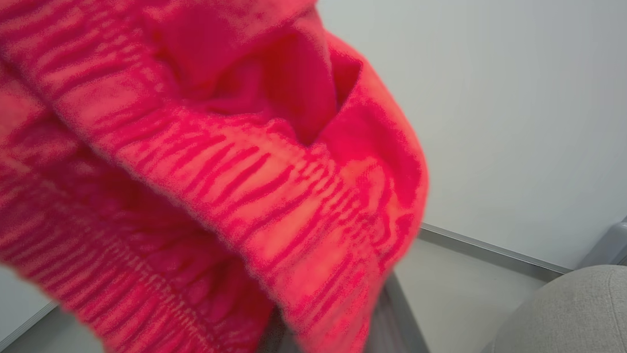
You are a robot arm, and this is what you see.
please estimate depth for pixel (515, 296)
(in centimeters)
That's 59.1 cm.

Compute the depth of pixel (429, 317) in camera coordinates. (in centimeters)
Its depth is about 56.2 cm.

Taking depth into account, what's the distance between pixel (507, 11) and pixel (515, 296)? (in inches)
Roughly 22.7 in in a straight line.

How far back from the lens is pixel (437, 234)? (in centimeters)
The depth is 70.5 cm.

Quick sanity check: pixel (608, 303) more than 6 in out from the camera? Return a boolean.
true

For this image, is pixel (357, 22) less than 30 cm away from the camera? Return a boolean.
false

